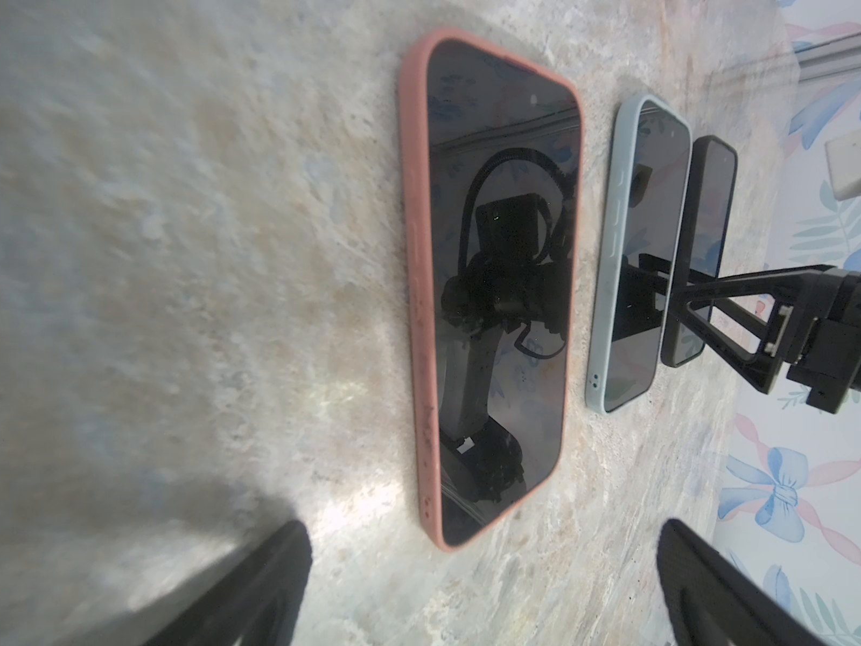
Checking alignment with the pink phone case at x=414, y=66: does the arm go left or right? left
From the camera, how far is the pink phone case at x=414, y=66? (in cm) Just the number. 8.7
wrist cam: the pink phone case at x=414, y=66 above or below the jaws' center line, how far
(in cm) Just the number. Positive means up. 10.2
